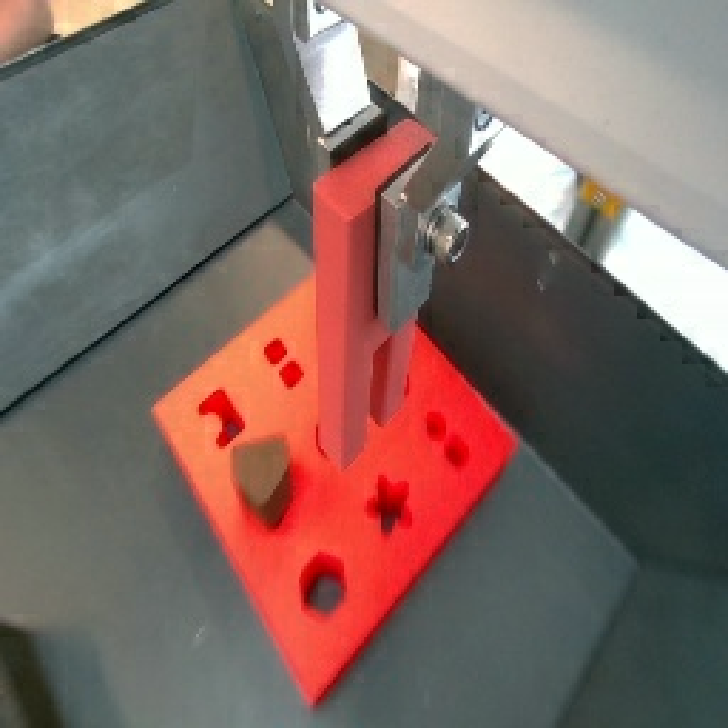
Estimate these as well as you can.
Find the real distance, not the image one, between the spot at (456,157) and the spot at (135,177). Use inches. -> Approximately 18.9 inches.
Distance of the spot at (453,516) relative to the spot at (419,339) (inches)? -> Approximately 5.2 inches.
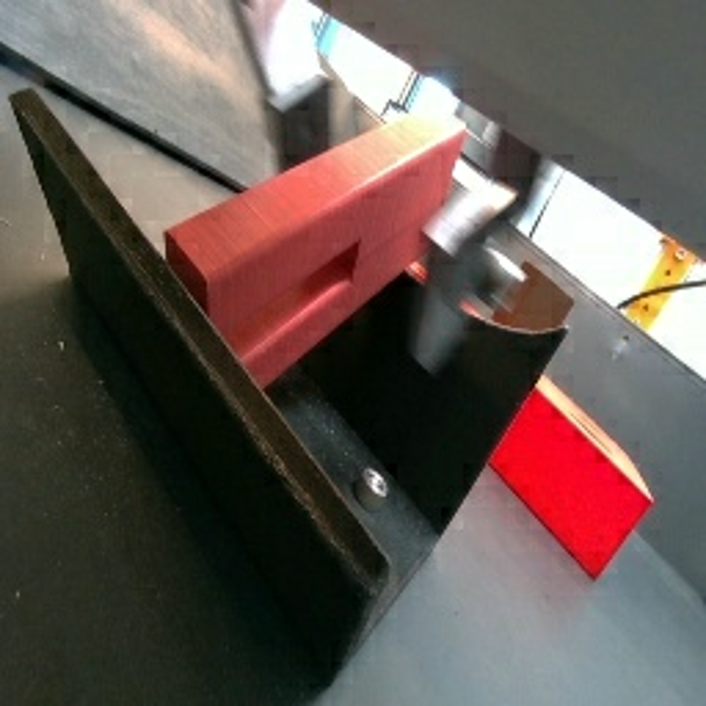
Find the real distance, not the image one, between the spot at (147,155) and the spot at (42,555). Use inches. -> Approximately 10.5 inches.
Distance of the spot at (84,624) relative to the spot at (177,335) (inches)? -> Approximately 1.5 inches.
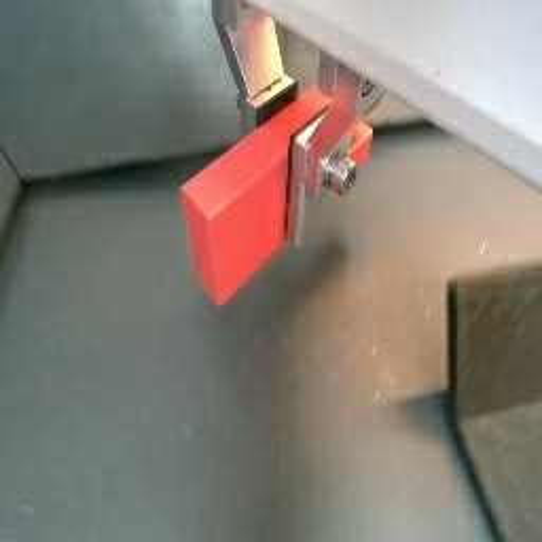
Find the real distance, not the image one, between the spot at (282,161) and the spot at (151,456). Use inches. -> Approximately 3.9 inches.
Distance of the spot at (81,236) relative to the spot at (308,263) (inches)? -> Approximately 5.1 inches.
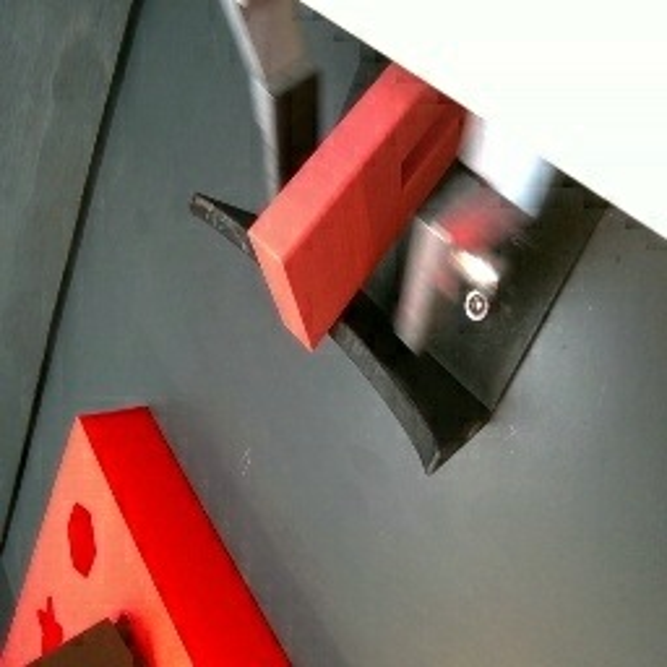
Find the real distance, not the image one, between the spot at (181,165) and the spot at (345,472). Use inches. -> Approximately 7.6 inches.
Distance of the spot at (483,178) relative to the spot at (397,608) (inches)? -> Approximately 6.0 inches.
